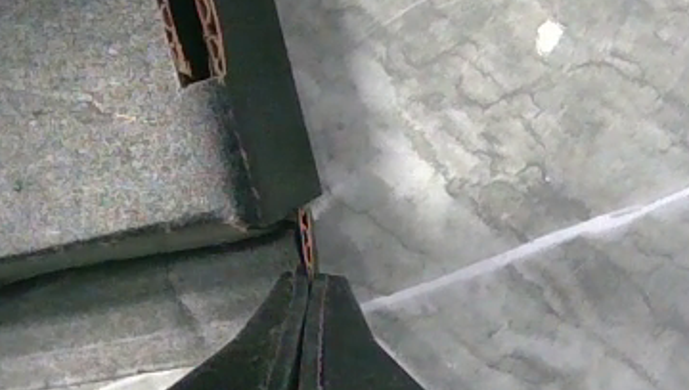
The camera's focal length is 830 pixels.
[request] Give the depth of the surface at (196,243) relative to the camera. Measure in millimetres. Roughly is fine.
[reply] 147 mm.
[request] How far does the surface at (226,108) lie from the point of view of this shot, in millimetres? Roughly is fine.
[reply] 131 mm.
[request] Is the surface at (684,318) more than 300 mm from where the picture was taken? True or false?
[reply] False.
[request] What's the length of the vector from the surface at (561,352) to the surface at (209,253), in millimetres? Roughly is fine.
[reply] 69 mm.
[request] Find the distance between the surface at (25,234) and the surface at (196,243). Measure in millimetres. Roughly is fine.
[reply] 29 mm.
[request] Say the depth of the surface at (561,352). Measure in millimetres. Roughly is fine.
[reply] 154 mm.
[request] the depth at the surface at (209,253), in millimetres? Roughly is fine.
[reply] 161 mm.
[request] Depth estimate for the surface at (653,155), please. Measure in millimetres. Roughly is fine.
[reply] 142 mm.
